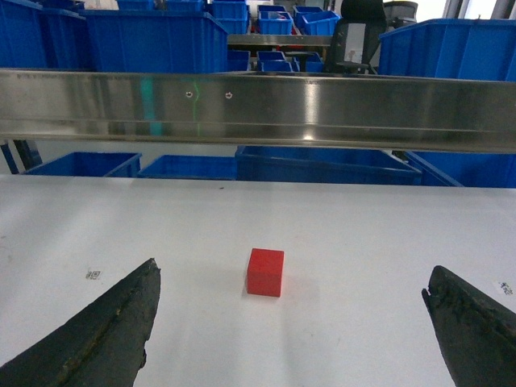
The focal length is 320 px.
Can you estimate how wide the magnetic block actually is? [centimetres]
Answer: 3.7
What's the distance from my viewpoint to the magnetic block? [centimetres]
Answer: 32.4
